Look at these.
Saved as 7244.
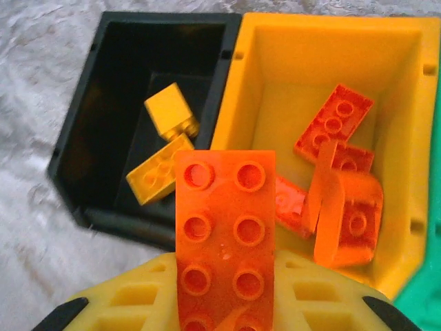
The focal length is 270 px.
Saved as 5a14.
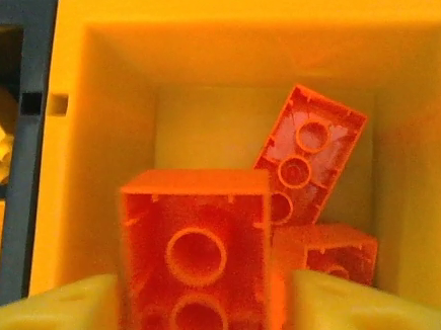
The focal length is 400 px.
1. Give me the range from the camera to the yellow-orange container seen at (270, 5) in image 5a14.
Roughly 108 millimeters from the viewpoint.
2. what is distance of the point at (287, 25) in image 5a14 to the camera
109 millimeters or so.
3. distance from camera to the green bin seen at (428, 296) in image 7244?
142 millimeters, roughly.
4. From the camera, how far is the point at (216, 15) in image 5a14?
Close to 110 millimeters.
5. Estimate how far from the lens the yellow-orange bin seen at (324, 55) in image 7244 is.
Depth: 195 millimeters.
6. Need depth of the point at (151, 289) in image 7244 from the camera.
Roughly 71 millimeters.
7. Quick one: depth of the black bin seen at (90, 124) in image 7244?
217 millimeters or so.
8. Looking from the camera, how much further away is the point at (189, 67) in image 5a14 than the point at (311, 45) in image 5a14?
The point at (189, 67) in image 5a14 sits 30 millimeters further back.
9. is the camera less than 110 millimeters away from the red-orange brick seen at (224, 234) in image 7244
Yes.
